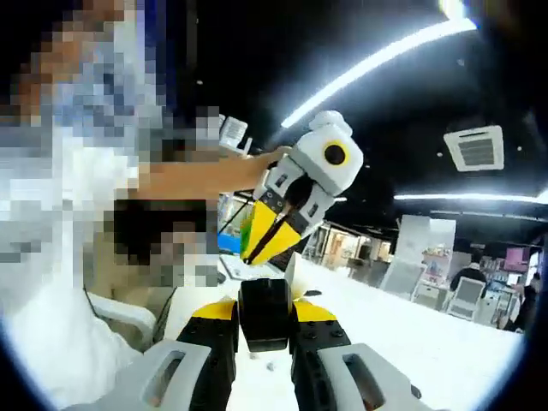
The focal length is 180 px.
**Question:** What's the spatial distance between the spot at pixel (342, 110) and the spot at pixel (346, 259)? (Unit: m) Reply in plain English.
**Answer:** The distance separating the spot at pixel (342, 110) and the spot at pixel (346, 259) is roughly 4.61 meters.

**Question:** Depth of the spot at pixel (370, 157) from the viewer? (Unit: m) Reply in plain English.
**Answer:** The distance between the lens and the spot at pixel (370, 157) is 2.76 meters.

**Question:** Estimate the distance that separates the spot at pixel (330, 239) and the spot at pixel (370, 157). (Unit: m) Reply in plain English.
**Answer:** A string stretched from the spot at pixel (330, 239) to the spot at pixel (370, 157) would measure 3.19 meters.

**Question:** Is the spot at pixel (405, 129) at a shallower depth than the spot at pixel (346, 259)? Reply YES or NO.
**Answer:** YES

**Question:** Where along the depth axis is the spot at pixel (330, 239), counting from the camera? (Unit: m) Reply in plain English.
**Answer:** The estimated depth of the spot at pixel (330, 239) from the camera is 5.41 meters.

